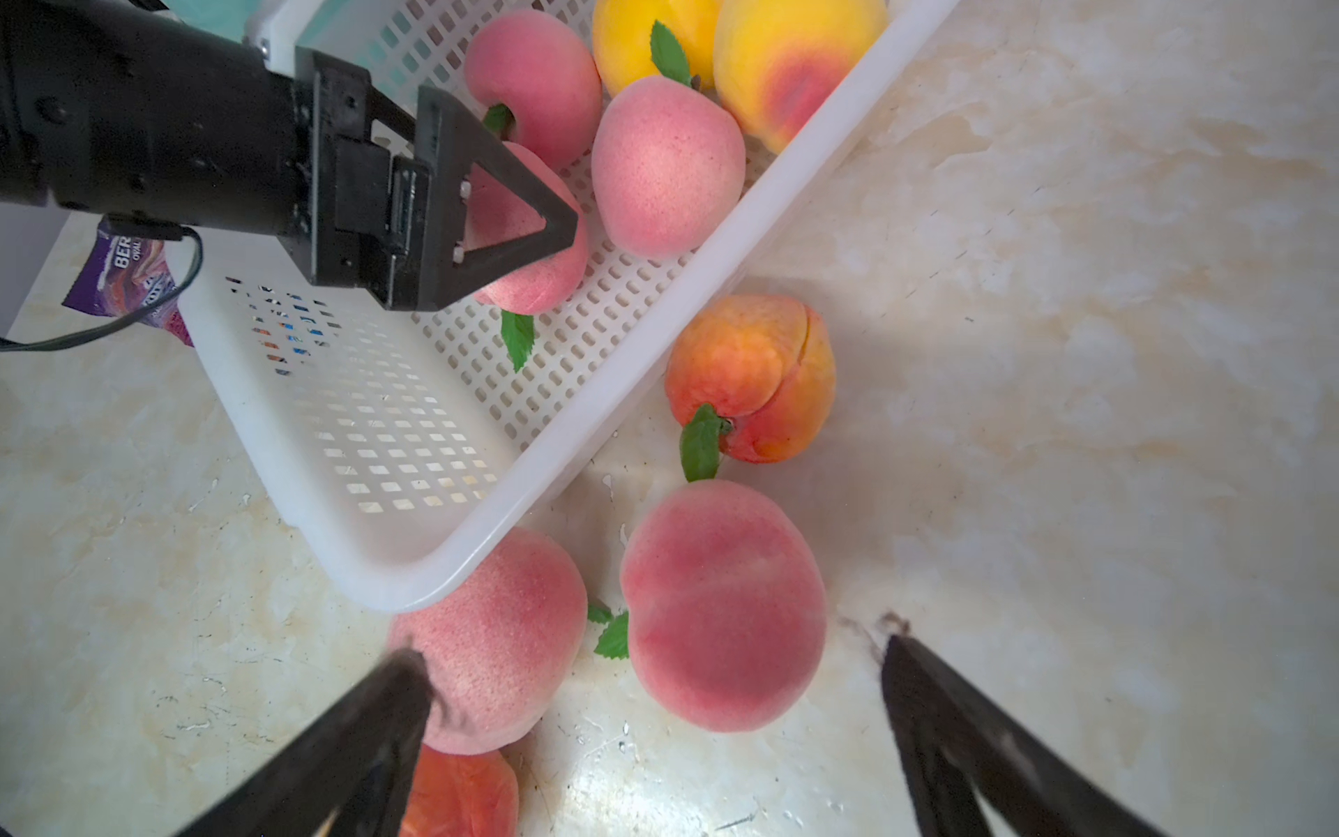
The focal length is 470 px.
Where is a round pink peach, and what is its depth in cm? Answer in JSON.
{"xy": [725, 609], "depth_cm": 15.5}
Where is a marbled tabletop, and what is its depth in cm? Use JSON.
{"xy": [1086, 362], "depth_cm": 21.0}
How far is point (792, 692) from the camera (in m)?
0.158
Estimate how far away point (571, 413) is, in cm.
15.5
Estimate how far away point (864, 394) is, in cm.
23.2
